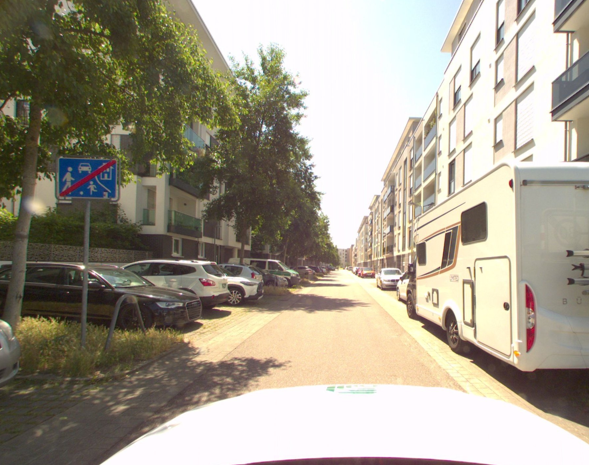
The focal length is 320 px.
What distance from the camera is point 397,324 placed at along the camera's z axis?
7695 mm

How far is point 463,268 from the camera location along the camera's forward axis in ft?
15.4

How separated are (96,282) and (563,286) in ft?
32.9

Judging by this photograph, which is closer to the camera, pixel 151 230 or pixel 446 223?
pixel 446 223

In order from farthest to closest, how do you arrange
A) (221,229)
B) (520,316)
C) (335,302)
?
1. (221,229)
2. (335,302)
3. (520,316)

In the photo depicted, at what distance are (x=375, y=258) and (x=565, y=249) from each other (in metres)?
66.7

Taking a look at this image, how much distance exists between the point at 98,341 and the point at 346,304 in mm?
8628

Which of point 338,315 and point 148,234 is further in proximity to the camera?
point 148,234

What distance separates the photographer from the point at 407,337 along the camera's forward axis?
245 inches

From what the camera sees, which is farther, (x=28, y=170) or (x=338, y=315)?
(x=338, y=315)

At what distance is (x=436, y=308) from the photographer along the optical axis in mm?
5958

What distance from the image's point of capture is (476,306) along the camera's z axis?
13.6 feet

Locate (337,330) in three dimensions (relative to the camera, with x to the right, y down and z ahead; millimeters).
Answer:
(1024, 2284, 7231)

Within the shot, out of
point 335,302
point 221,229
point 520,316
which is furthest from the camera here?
point 221,229

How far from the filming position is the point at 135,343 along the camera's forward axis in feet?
18.9

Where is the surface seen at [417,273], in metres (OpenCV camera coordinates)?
(3.07, 1.00, 7.51)

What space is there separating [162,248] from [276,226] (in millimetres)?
7064

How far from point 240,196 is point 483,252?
591 inches

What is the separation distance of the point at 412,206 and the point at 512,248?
30.3 m

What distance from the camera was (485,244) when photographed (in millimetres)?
3930

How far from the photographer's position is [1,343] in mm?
3956

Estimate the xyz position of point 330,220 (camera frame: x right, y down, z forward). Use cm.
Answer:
(762, -235, 6494)

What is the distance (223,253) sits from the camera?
30218 millimetres
